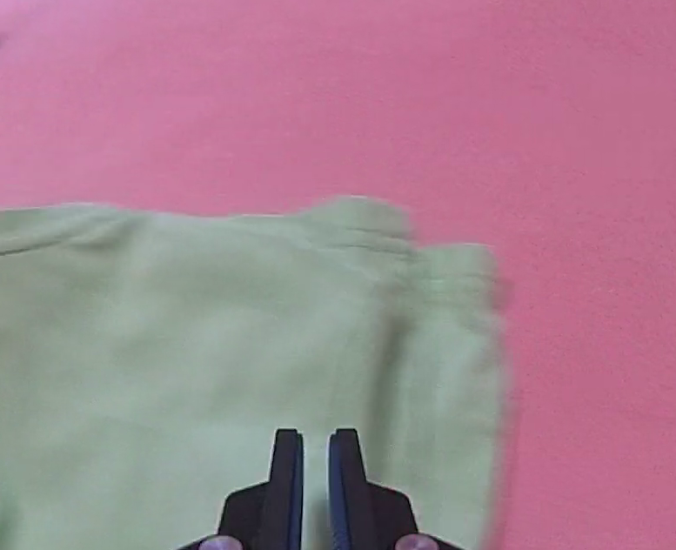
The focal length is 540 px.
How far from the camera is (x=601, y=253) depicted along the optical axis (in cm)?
20.0

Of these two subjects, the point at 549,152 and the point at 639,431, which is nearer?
the point at 639,431

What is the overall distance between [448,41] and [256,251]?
7.14 inches

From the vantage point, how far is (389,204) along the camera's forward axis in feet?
0.714

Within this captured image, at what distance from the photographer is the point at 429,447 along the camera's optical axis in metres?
0.166

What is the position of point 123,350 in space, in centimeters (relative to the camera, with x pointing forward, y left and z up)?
(19.7, 8.4, -2.9)

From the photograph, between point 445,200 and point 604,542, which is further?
point 445,200

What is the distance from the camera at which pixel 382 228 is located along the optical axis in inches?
8.35

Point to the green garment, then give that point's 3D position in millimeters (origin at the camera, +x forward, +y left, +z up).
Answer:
(182,385), at (185, 56, -40)

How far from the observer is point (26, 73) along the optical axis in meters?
0.371

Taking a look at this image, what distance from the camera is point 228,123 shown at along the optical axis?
27.7cm

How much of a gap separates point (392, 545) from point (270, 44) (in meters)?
0.304

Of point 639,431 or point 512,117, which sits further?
point 512,117

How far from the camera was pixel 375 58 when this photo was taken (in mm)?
287

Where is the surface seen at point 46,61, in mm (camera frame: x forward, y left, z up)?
(373, 240, 183)

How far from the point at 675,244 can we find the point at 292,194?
0.173 meters

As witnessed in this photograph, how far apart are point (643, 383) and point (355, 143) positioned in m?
0.167

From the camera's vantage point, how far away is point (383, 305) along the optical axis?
19.1 centimetres
